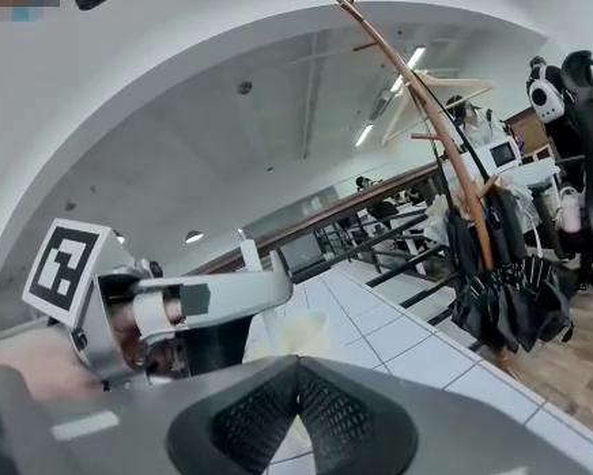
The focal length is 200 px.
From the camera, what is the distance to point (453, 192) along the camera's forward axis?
0.57 m

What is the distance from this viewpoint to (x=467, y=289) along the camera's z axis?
1.612 ft

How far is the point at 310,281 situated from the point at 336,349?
58.5cm

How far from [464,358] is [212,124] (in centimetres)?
428.5

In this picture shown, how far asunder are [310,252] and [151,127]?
16.466 feet

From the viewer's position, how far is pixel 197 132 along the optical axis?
11.236 ft

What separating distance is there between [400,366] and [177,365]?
0.20 meters

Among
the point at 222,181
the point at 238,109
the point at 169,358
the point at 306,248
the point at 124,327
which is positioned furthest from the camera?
the point at 306,248

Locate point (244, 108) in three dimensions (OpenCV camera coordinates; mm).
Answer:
(-935, -2339, 3381)

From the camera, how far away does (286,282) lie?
0.460 feet

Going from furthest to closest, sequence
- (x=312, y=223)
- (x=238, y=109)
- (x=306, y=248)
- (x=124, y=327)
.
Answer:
(x=306, y=248), (x=238, y=109), (x=312, y=223), (x=124, y=327)

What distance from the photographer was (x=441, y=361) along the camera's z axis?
146 millimetres

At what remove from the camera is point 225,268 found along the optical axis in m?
0.88

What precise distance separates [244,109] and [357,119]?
3229 millimetres

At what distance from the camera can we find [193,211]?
5.20 metres

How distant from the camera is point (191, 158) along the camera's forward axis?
3.99m

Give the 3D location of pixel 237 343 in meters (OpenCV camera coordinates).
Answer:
(-0.046, 0.081, 0.142)

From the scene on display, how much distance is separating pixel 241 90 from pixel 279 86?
1.38 metres

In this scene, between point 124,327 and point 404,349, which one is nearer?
point 124,327

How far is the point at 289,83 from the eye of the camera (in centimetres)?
320.1

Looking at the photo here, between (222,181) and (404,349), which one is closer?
(404,349)

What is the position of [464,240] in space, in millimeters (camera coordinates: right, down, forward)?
(521, -2, 535)

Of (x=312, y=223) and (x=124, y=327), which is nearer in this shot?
(x=124, y=327)
